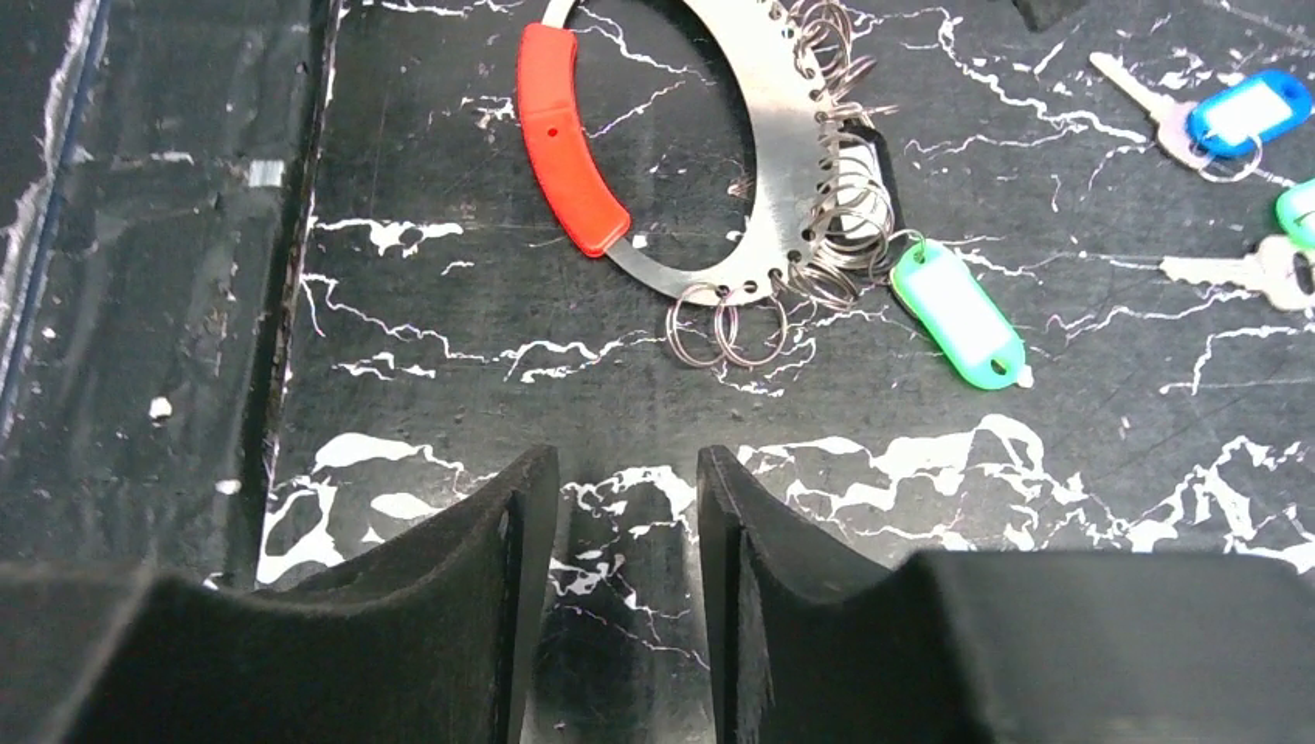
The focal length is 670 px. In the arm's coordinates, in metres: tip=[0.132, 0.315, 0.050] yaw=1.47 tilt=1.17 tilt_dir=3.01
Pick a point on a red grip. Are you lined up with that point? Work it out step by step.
Red grip: pixel (591, 213)
Where the gripper would land if lowered straight down: (620, 482)
Offset right in the image ≈ -0.009 m
Offset up in the image ≈ 0.077 m
Image right, in the arm's axes = (cos(yaw), sin(yaw)) = (cos(1.47), sin(1.47)) = (0.101, 0.995)
Image up, in the arm's axes = (-sin(yaw), cos(yaw)) = (-0.995, 0.101)
Move = offset right × image right + offset up × image up = -0.009 × (0.101, 0.995) + 0.077 × (-0.995, 0.101) = (-0.078, -0.001) m
New position = tip + move = (0.132, 0.315) + (-0.078, -0.001) = (0.054, 0.314) m
Length of the move = √((-0.078)² + (-0.001)²) = 0.078 m
Lined up (within 0.02 m)? 0.078 ≥ 0.02, so no
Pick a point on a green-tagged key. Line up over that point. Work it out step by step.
Green-tagged key: pixel (938, 290)
Where the gripper would land if lowered straight down: (620, 482)
Offset right in the image ≈ 0.094 m
Offset up in the image ≈ 0.055 m
Image right, in the arm's axes = (cos(yaw), sin(yaw)) = (cos(1.47), sin(1.47)) = (0.101, 0.995)
Image up, in the arm's axes = (-sin(yaw), cos(yaw)) = (-0.995, 0.101)
Move = offset right × image right + offset up × image up = 0.094 × (0.101, 0.995) + 0.055 × (-0.995, 0.101) = (-0.045, 0.099) m
New position = tip + move = (0.132, 0.315) + (-0.045, 0.099) = (0.087, 0.414) m
Length of the move = √((-0.045)² + 0.099²) = 0.109 m
Lined up before moving (within 0.02 m)? 0.109 ≥ 0.02, so no
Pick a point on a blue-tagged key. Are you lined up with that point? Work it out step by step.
Blue-tagged key: pixel (1258, 109)
Where the gripper would land if lowered straight down: (620, 482)
Offset right in the image ≈ 0.215 m
Offset up in the image ≈ 0.123 m
Image right, in the arm's axes = (cos(yaw), sin(yaw)) = (cos(1.47), sin(1.47)) = (0.101, 0.995)
Image up, in the arm's axes = (-sin(yaw), cos(yaw)) = (-0.995, 0.101)
Move = offset right × image right + offset up × image up = 0.215 × (0.101, 0.995) + 0.123 × (-0.995, 0.101) = (-0.101, 0.226) m
New position = tip + move = (0.132, 0.315) + (-0.101, 0.226) = (0.031, 0.541) m
Length of the move = √((-0.101)² + 0.226²) = 0.248 m
Lined up (within 0.02 m)? 0.248 ≥ 0.02, so no
